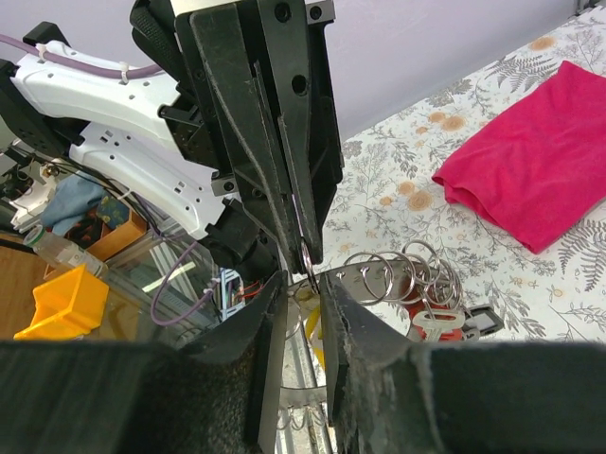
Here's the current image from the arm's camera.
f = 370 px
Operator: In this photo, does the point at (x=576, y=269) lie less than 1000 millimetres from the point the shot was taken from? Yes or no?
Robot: yes
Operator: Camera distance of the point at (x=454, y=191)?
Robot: 53.0 centimetres
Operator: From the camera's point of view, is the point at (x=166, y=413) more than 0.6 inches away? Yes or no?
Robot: yes
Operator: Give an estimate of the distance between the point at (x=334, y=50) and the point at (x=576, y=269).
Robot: 54.8 centimetres
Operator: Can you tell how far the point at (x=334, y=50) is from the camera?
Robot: 70.8 centimetres
